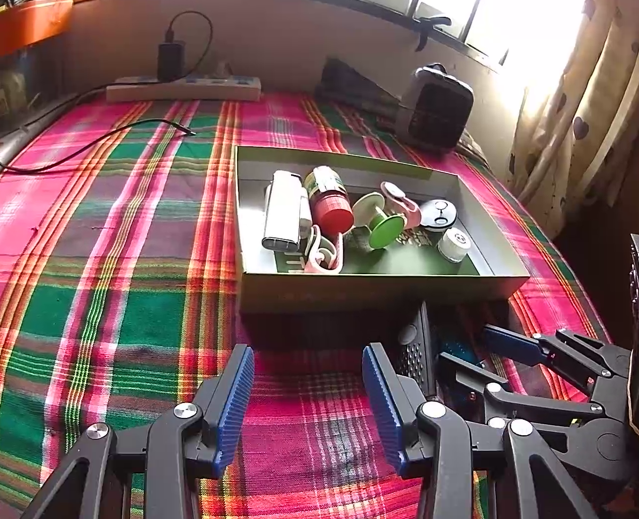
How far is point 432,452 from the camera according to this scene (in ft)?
0.204

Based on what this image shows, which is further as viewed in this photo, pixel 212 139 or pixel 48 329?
pixel 212 139

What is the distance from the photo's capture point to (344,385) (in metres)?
0.158

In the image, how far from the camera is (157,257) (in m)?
0.183

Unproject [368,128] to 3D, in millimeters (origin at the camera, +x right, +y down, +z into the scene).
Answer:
(82, -217, 468)

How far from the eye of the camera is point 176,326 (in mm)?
155

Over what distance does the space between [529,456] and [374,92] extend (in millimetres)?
592

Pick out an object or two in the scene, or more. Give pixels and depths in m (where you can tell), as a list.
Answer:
- small dark heater (435, 110): 0.410 m
- loose cable (92, 146)
- power strip (183, 87): 0.386 m
- curtain (594, 85)

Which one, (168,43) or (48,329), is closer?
(48,329)

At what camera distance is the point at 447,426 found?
2.62 inches

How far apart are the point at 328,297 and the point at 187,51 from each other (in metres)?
0.535

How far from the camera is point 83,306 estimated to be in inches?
5.63

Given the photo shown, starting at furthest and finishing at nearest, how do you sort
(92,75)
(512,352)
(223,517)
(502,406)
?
(92,75)
(512,352)
(502,406)
(223,517)

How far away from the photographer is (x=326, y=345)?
0.567ft

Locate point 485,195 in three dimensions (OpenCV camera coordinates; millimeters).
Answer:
(255, -101, 415)

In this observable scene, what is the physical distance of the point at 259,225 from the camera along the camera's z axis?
226 millimetres

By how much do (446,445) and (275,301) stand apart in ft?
0.399

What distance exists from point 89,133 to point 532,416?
19.12 inches
